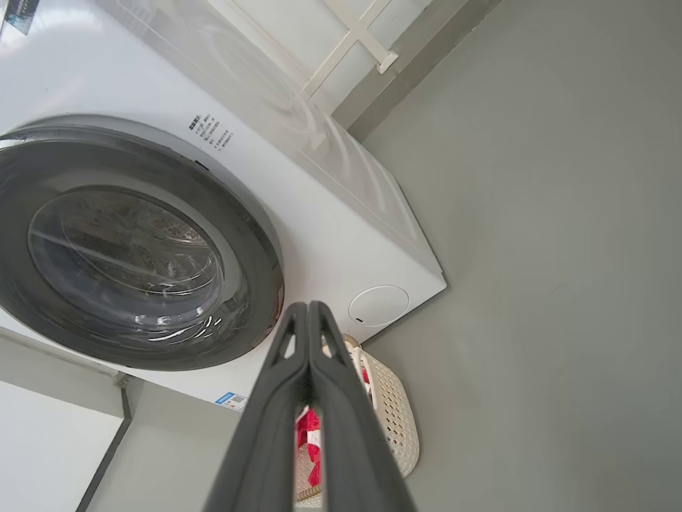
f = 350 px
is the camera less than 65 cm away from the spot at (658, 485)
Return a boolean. True
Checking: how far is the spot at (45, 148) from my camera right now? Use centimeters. 36.5 cm.
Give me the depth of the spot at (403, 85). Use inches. 46.7 in.
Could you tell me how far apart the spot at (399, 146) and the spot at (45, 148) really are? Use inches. 34.7 in.
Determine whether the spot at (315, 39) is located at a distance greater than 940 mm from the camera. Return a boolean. True
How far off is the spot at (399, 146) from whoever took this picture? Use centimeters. 106.5 cm.
